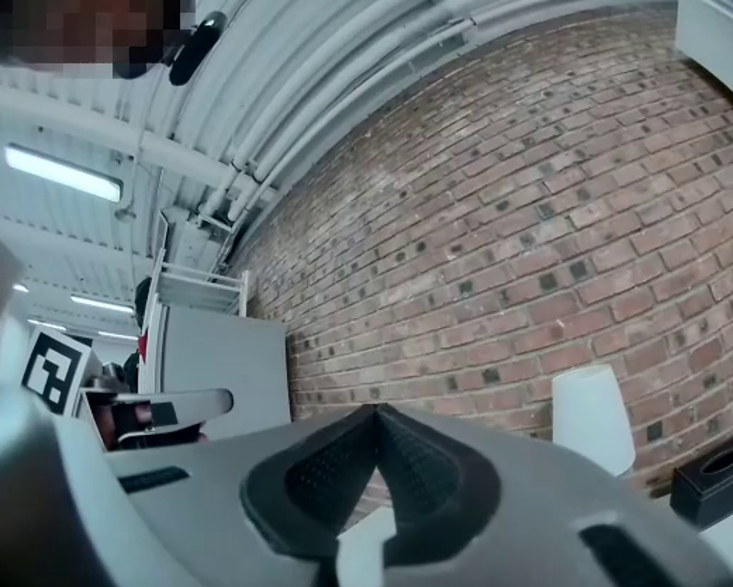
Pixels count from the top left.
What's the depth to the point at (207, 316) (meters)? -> 0.701
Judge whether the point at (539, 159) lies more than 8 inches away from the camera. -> yes
